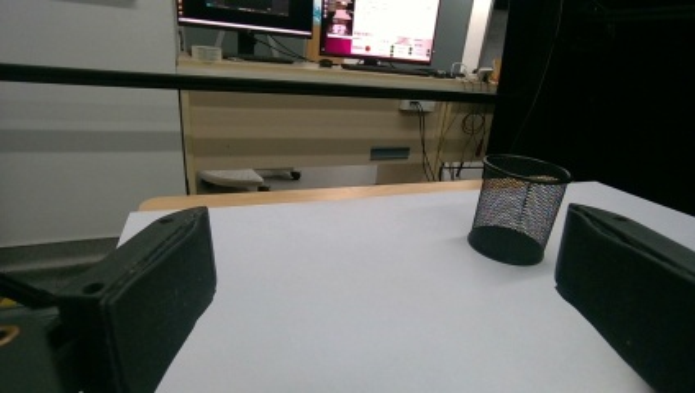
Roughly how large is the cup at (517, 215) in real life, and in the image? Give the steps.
Real size ≈ 12.4 cm
Opposite edges: (508, 262), (530, 157)
Apparent size = √((530 − 508)² + (262 − 157)²) = 107 px
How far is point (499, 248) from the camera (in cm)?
37.7
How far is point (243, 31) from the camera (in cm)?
164.6
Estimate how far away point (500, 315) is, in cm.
29.8
